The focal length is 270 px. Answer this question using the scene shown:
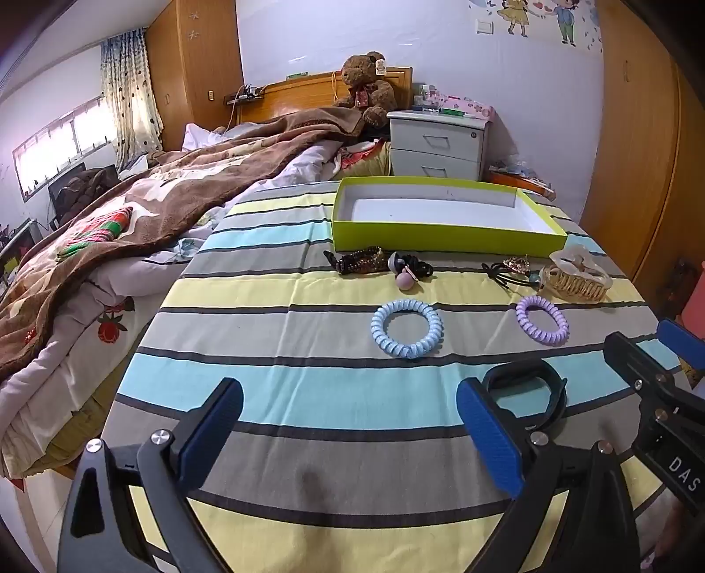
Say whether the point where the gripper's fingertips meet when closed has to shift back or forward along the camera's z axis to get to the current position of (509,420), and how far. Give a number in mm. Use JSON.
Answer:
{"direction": "back", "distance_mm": 55}

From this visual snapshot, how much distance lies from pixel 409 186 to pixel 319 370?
0.301m

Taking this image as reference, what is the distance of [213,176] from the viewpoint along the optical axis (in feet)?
2.577

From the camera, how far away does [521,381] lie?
0.155 metres

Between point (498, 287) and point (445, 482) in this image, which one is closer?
point (445, 482)

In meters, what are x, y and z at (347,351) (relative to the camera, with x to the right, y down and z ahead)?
(-0.001, 0.034, 0.187)

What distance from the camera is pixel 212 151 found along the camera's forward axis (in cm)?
115.4

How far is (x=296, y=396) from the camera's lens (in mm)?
163

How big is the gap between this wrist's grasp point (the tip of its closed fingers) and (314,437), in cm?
4.8

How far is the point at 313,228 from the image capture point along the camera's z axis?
31.9cm

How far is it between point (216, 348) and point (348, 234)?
162mm

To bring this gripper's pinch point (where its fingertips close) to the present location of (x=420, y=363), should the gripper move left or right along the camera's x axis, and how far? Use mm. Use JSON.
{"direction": "right", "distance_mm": 48}

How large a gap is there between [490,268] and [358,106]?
1.207 m

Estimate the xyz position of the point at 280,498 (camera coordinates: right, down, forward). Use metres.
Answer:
(-0.037, 0.104, 0.114)

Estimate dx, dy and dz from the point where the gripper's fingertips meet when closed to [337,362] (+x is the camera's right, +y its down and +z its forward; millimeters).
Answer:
(-8, 5, 50)

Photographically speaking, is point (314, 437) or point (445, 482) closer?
point (445, 482)

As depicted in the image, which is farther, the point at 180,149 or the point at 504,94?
the point at 180,149

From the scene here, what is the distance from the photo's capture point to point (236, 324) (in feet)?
0.694

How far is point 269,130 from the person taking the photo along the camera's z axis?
1123 millimetres

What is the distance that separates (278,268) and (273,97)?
77.29 inches

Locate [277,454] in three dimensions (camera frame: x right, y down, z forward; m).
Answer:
(-0.041, 0.086, 0.134)

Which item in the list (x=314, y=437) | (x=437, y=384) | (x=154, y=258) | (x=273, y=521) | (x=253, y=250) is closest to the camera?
(x=273, y=521)

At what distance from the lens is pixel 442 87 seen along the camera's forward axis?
1037mm

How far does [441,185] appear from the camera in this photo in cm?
35.5

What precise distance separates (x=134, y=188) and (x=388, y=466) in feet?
4.450

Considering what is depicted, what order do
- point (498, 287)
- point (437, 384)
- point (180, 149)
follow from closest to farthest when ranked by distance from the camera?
point (437, 384) → point (498, 287) → point (180, 149)

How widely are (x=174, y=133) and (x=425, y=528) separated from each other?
2692 millimetres
